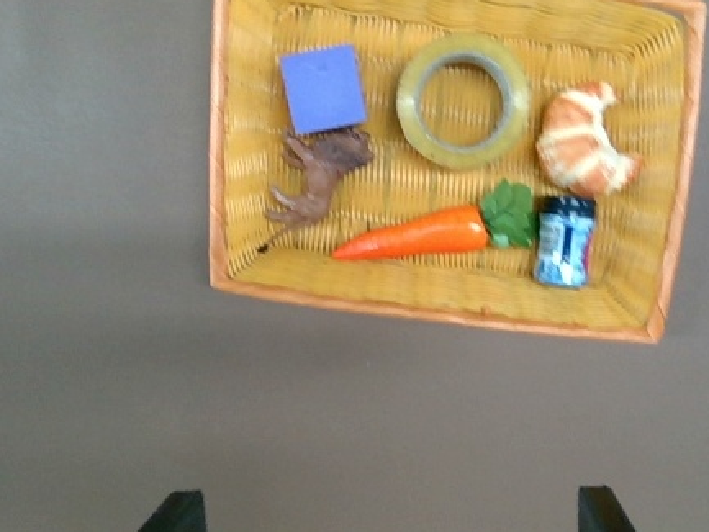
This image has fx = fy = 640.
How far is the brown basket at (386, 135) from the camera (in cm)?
52.6
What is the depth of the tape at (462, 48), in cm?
53.5
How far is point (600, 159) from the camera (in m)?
0.54
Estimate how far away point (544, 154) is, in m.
0.55
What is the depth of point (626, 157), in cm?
54.9
